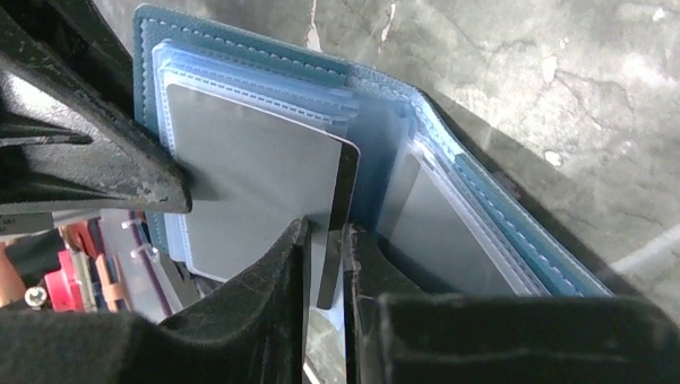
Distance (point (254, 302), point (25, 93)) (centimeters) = 11.0
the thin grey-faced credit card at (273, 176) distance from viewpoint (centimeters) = 14.1
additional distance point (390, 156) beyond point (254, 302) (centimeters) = 4.5
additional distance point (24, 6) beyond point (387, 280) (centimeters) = 5.6
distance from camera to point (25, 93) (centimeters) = 14.7
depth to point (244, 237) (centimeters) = 16.0
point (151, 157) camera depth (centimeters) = 14.3
